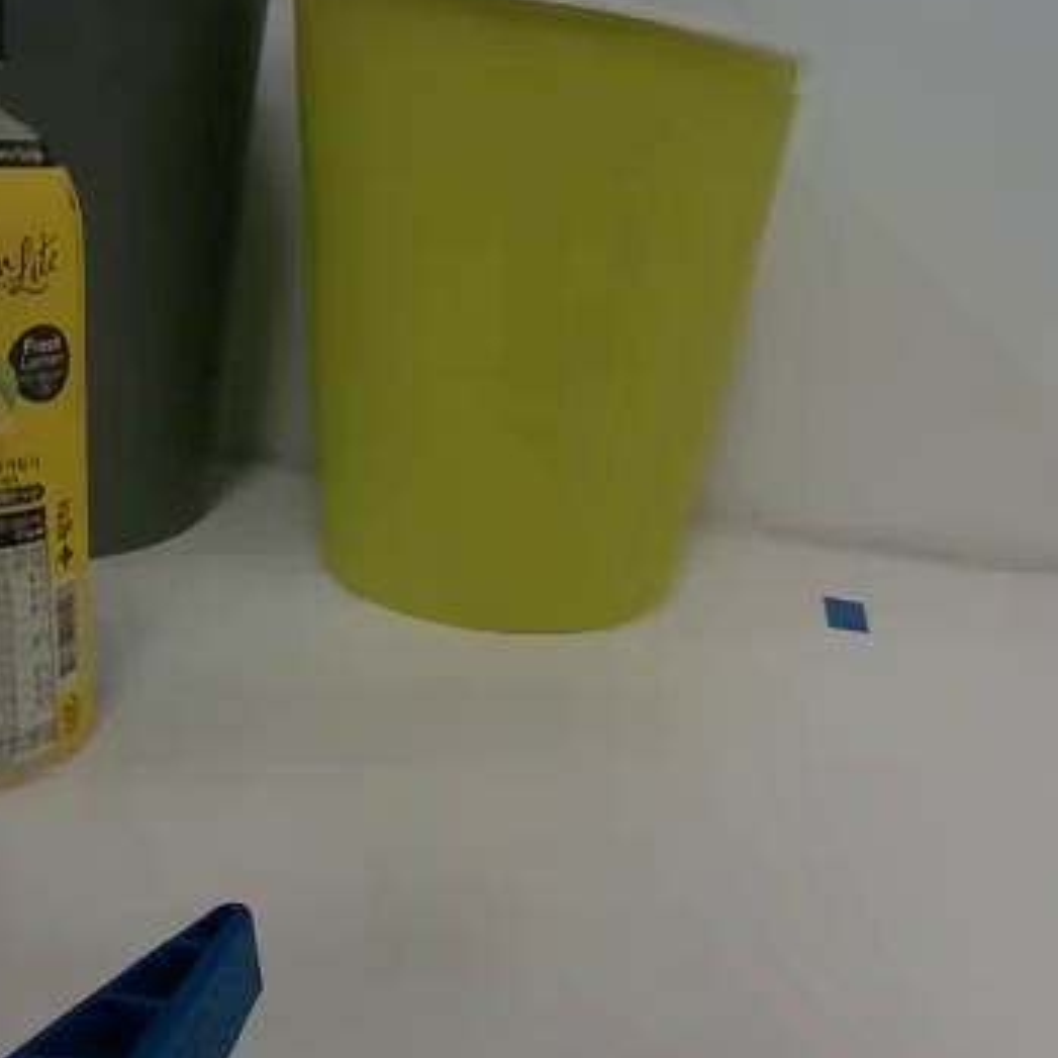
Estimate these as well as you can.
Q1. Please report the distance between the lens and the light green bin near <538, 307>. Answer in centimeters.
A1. 41.7 centimeters

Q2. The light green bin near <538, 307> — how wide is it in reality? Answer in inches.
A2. 6.7 inches

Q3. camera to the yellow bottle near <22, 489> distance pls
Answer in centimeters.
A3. 30.0 centimeters

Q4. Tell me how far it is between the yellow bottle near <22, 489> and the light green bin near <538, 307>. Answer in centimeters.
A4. 18.0 centimeters

